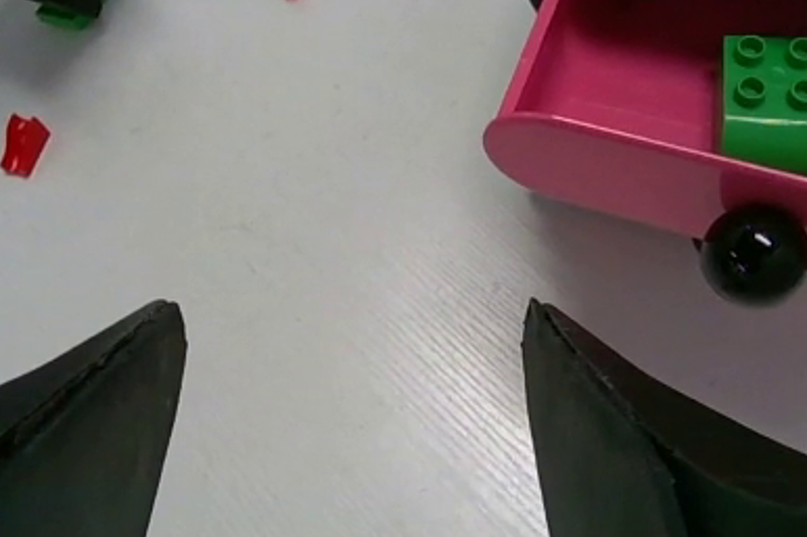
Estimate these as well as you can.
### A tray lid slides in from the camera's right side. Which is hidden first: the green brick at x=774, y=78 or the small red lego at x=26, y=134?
the green brick

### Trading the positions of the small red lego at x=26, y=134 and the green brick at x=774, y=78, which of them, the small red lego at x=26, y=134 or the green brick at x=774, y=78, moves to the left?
the green brick

